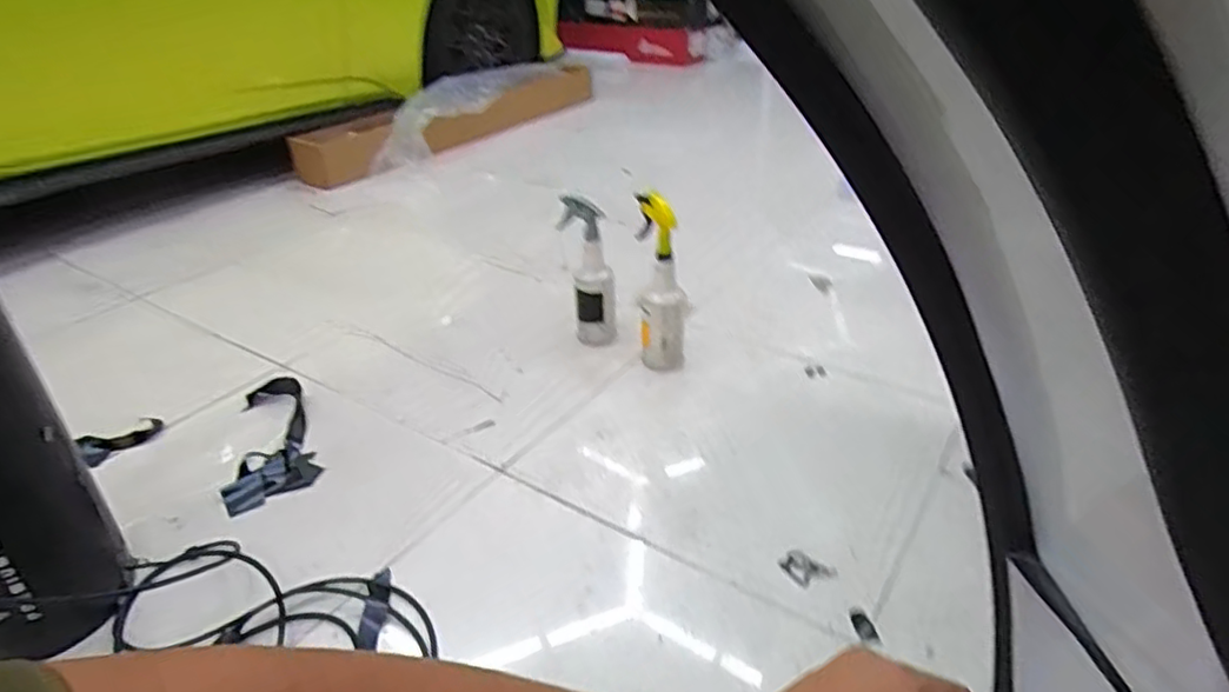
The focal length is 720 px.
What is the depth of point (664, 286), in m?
1.379
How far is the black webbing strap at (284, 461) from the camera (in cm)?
130.4
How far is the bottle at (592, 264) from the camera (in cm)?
151.2
